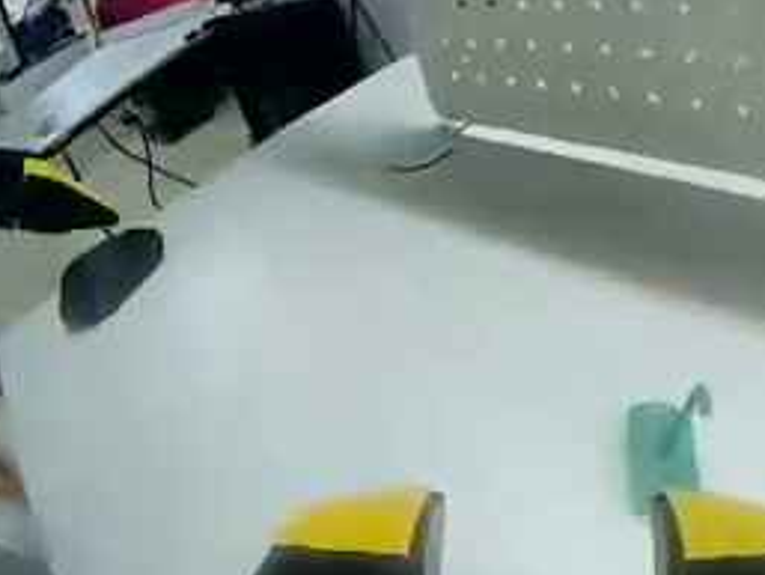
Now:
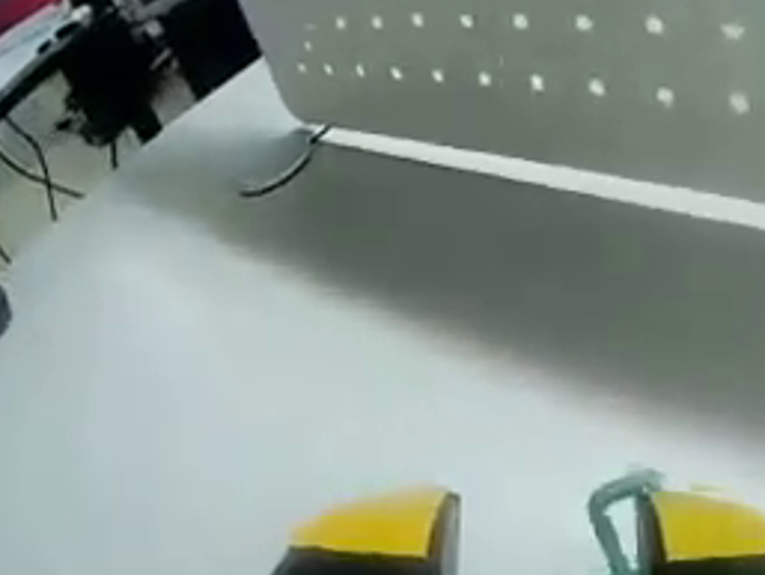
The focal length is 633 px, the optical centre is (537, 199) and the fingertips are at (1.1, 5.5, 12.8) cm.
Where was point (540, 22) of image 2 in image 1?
[658, 54]
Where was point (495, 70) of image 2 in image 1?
[620, 86]
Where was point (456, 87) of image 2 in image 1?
[586, 97]
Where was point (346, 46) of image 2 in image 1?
[500, 61]
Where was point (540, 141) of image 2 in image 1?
[647, 141]
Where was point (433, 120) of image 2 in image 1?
[557, 122]
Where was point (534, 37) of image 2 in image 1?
[652, 65]
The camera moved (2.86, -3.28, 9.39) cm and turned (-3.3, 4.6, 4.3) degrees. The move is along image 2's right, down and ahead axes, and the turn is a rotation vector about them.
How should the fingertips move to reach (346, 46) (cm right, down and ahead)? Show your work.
Match in image 1: (500, 61)
Lens distortion: too large to triangulate
Depth ~ 27.9 cm
Right of the camera ~ -8.9 cm
Down from the camera ~ -7.1 cm
From the fingertips = (right, down, depth) - fingertips = (-8.9, -7.1, 27.9) - (1.1, 5.5, 12.8) = (-10.0, -12.6, 15.1) cm
Between the fingers? no
